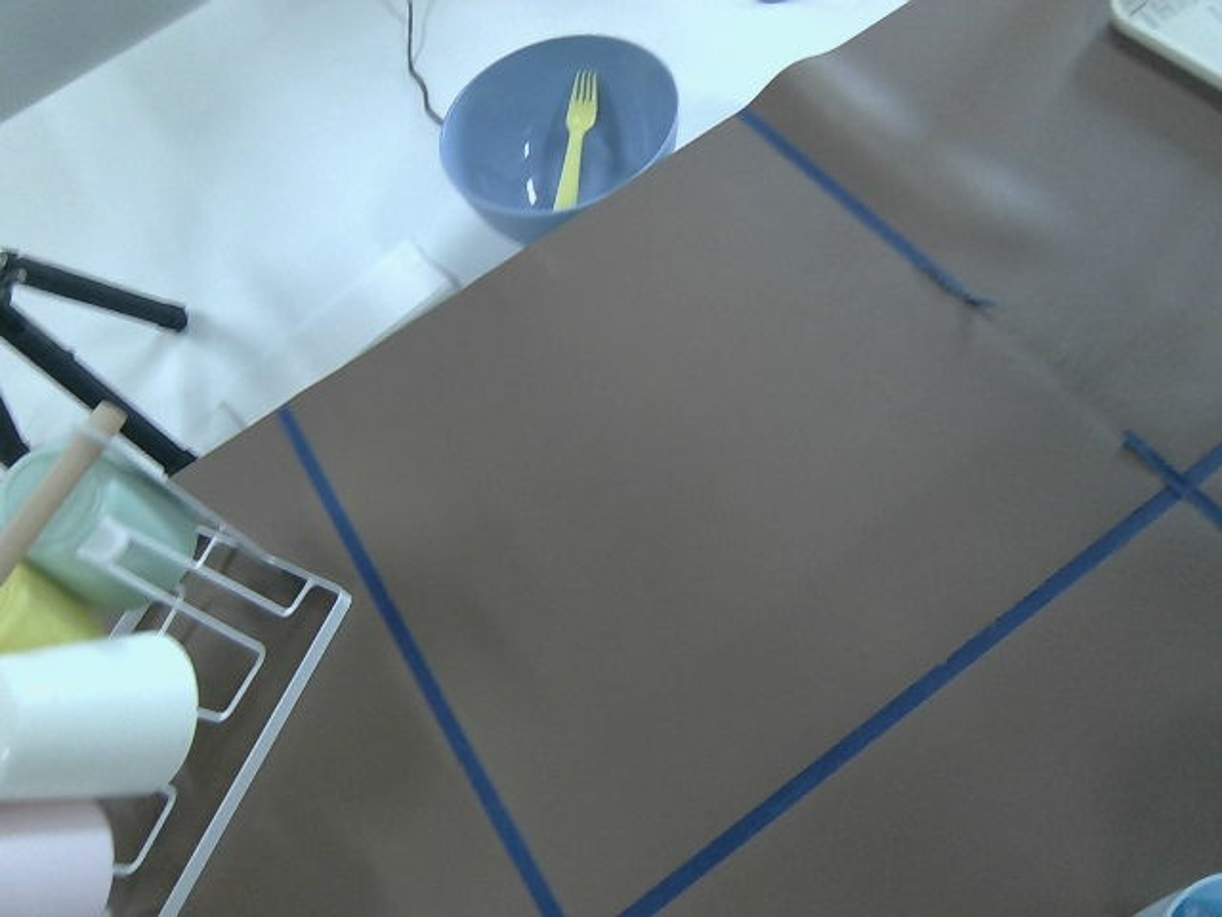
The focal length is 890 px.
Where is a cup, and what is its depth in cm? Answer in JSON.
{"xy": [100, 711], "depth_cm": 39.0}
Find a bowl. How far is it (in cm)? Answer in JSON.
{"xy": [503, 132], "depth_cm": 75.7}
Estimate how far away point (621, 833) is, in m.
0.454
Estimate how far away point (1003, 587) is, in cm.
47.7
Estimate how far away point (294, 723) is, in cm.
51.0
